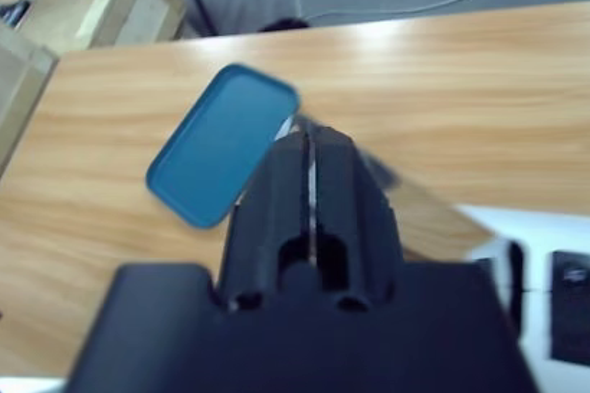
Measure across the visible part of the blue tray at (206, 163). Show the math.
Physical span ≈ 23.4 cm
Edges: (174, 210), (266, 75)
Span in the image = sqrt((266 - 174)^2 + (210 - 75)^2) = 163 px
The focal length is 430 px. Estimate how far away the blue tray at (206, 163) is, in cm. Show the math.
Depth = focal length * physical span / span in the image = 430 * 23.4 / 163 = 61.7 cm
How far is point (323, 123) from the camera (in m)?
0.547
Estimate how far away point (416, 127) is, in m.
0.502
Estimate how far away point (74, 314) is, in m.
0.596
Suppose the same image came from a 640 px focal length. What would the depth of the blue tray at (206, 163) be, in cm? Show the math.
Depth = focal length * physical span / span in the image = 640 * 23.4 / 163 = 91.9 cm
